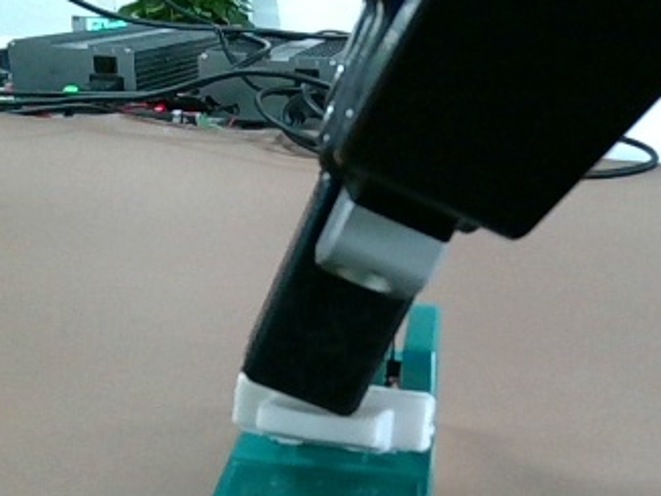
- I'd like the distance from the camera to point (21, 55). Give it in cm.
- Around 73.5 cm.
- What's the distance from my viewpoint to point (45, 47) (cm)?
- I'd say 72.8 cm.
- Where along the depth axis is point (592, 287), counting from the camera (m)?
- 0.349 m from the camera.
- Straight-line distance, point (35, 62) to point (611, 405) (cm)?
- The distance is about 63.5 cm.
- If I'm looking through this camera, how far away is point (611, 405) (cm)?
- It's 25.0 cm away.
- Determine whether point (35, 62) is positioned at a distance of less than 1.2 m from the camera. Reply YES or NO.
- YES
